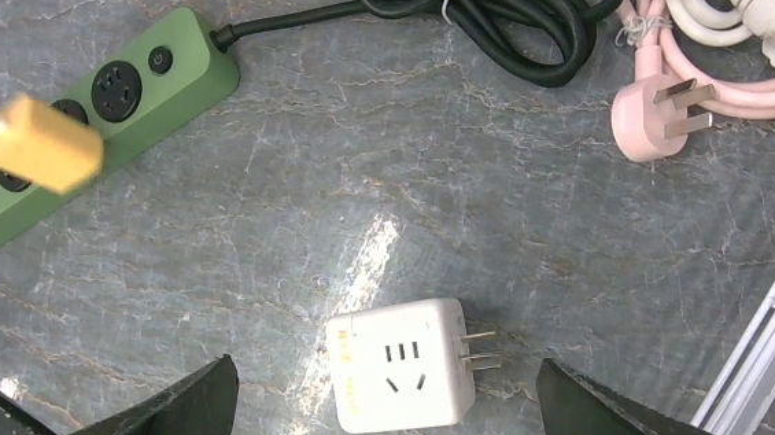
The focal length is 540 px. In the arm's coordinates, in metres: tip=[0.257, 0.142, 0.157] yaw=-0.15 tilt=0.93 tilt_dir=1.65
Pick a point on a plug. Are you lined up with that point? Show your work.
Plug: at (403, 365)
Spot straight below the gripper: (450, 352)
Gap right in the picture ≈ -0.021 m
Gap up in the picture ≈ -0.006 m
Picture right, in the arm's axes = (cos(yaw), sin(yaw)) = (cos(-0.15), sin(-0.15)) = (0.989, -0.149)
Picture up, in the arm's axes = (-sin(yaw), cos(yaw)) = (0.149, 0.989)
Move = gap right × picture right + gap up × picture up = -0.021 × (0.989, -0.149) + (-0.006) × (0.149, 0.989) = (-0.022, -0.003) m
New position = tip + move = (0.257, 0.142) + (-0.022, -0.003) = (0.235, 0.139) m
Length of the move = √((-0.022)² + (-0.003)²) = 0.022 m
Lined up (within 0.02 m)? 0.022 ≥ 0.02, so no
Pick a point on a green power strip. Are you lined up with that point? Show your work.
Green power strip: at (169, 74)
Spot straight below the gripper: (450, 352)
Gap right in the picture ≈ -0.167 m
Gap up in the picture ≈ 0.158 m
Picture right, in the arm's axes = (cos(yaw), sin(yaw)) = (cos(-0.15), sin(-0.15)) = (0.989, -0.149)
Picture up, in the arm's axes = (-sin(yaw), cos(yaw)) = (0.149, 0.989)
Move = gap right × picture right + gap up × picture up = -0.167 × (0.989, -0.149) + 0.158 × (0.149, 0.989) = (-0.142, 0.181) m
New position = tip + move = (0.257, 0.142) + (-0.142, 0.181) = (0.115, 0.323) m
Length of the move = √((-0.142)² + 0.181²) = 0.230 m
Lined up (within 0.02 m)? 0.230 ≥ 0.02, so no
